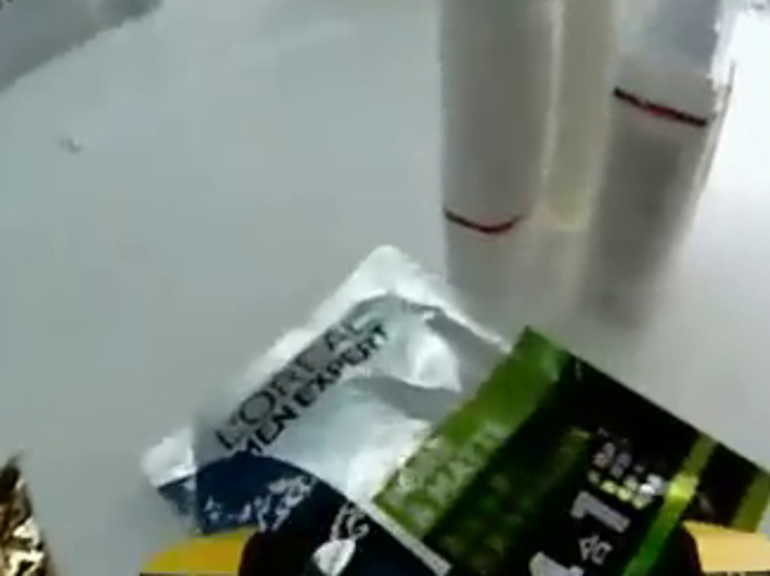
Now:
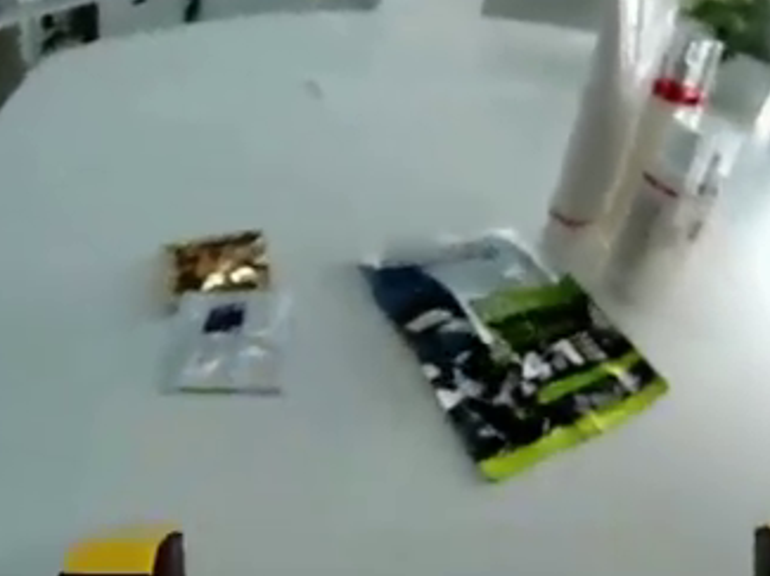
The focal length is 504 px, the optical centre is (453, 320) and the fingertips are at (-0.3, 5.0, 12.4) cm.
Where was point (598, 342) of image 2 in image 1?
[636, 457]
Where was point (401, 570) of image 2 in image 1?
out of view
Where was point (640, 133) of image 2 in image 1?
[572, 25]
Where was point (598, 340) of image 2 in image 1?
[633, 451]
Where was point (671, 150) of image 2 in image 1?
[658, 31]
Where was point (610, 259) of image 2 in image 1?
[586, 256]
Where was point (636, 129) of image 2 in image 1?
[561, 21]
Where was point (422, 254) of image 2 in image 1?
[256, 405]
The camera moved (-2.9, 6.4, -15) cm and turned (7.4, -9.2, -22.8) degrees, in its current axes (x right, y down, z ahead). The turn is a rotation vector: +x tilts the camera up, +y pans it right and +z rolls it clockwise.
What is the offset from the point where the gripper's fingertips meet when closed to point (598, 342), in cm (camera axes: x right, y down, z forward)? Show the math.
Match in image 1: (636, 457)
Lens distortion: large, but it mostly cancels out here
Without the rotation = (636, 457) rotated by (-7.4, 9.2, 22.8) degrees = (653, 627)
Disparity in y = 627 - 342 = 285 px
Pixels from centre = 627 - 320 = 307 px
Depth = (focal length * move down - pixels from centre * move ahead) / disparity = (504 * 6.4 - 307 * (-15)) / 285 = (3225.6 - (-4605)) / 285 = 7830.6 / 285 = 27.5 cm
Right of the camera ≈ 8.2 cm
Down from the camera ≈ 1.2 cm
Offset = (right, down, depth) - fingertips = (8.2, 1.2, 27.5) - (-0.3, 5.0, 12.4) = (8.5, -3.8, 15.1) cm
Would closing now pinch that exact spot? no
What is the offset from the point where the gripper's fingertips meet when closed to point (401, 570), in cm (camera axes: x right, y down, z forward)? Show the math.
Match in image 1: out of view, so can't triangulate
Depth by eye ≈ 16.8 cm
Right of the camera ≈ -1.9 cm
Down from the camera ≈ 9.1 cm
Offset = (right, down, depth) - fingertips = (-1.9, 9.1, 16.8) - (-0.3, 5.0, 12.4) = (-1.6, 4.1, 4.4) cm
Would closing now pinch that exact spot? no
